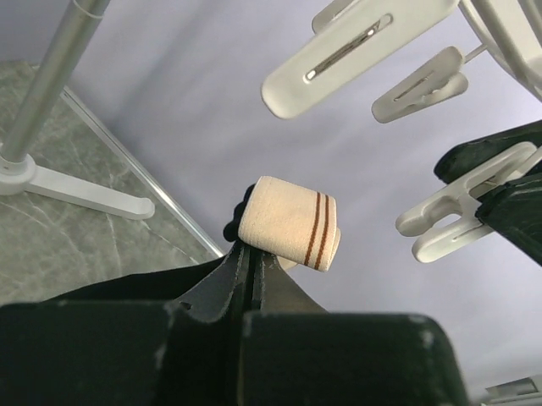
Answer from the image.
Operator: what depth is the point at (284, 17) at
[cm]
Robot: roughly 43.5 centimetres
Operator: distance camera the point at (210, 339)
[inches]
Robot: roughly 1.8 inches
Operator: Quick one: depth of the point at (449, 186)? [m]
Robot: roughly 0.122 metres
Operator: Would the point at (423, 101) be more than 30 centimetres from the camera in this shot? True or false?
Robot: false
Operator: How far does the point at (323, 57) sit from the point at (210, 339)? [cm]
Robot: roughly 7.8 centimetres
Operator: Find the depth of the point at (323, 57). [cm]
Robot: roughly 9.1 centimetres
